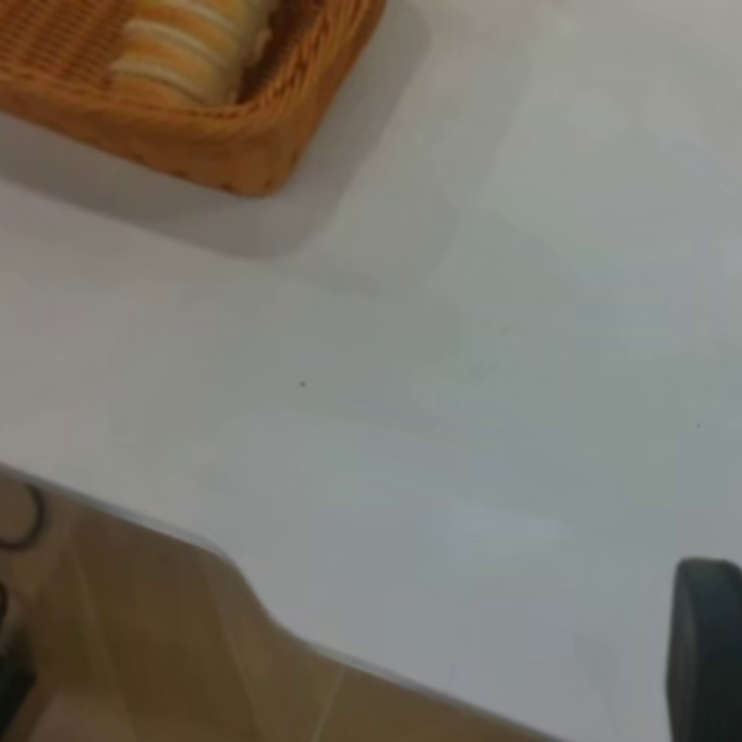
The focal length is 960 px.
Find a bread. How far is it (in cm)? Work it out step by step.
Pixel: (184, 56)
Endpoints: (121, 53), (259, 53)
Size in pixels = 259 - 121 = 138 px
True size: about 7.2 cm
Distance = focal length * true size / size in pixels = 960 * 7.2 / 138 = 50.1 cm
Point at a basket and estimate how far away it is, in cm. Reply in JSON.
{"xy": [37, 54], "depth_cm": 52.4}
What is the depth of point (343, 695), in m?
1.28
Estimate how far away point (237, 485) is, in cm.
43.9
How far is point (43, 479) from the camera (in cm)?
43.7
